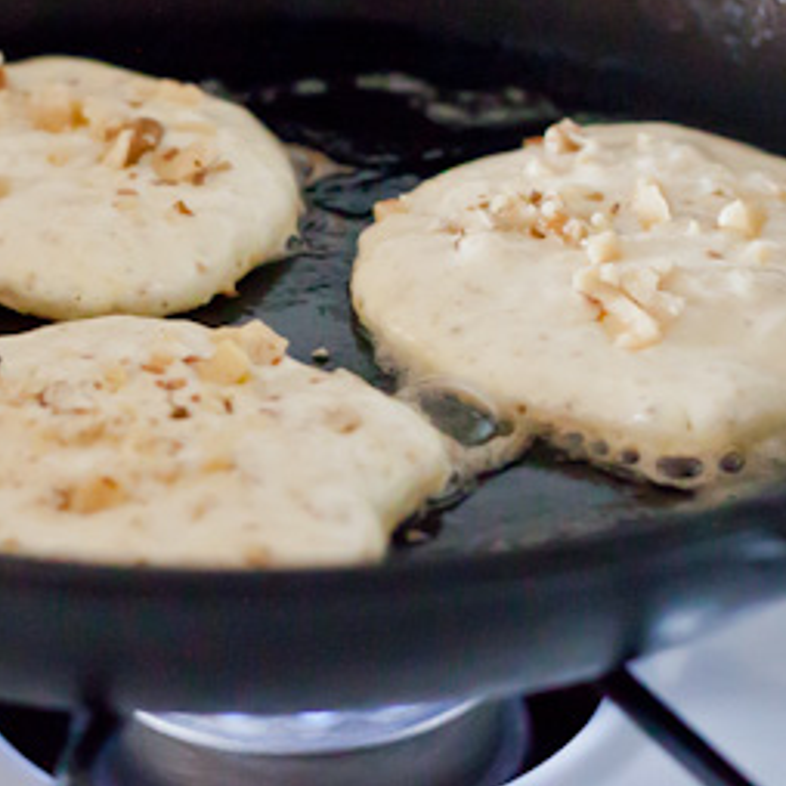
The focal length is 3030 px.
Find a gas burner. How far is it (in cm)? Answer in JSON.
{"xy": [310, 756], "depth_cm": 46.6}
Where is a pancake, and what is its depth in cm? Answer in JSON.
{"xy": [122, 453], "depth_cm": 47.2}
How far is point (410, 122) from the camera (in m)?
0.599
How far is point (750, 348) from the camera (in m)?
0.513
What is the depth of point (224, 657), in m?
0.405
